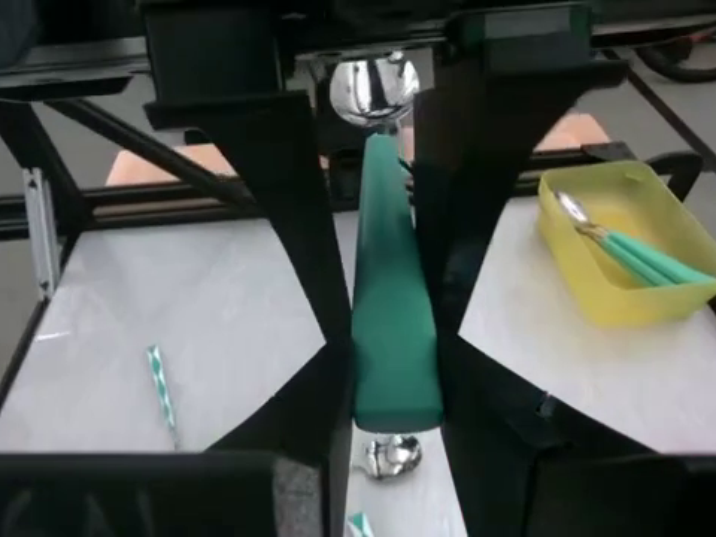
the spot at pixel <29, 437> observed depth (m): 0.431
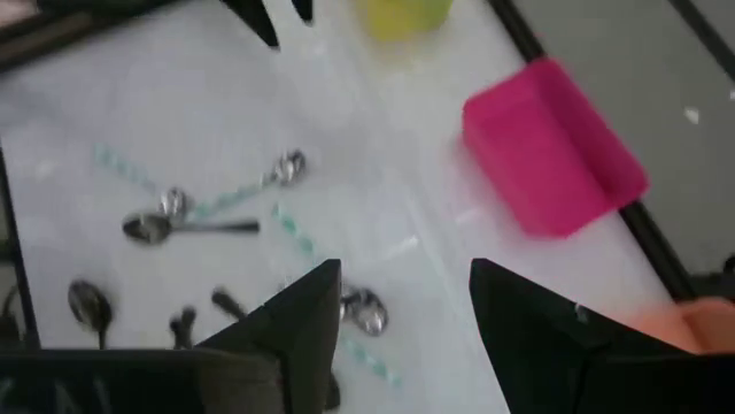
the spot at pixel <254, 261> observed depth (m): 0.465
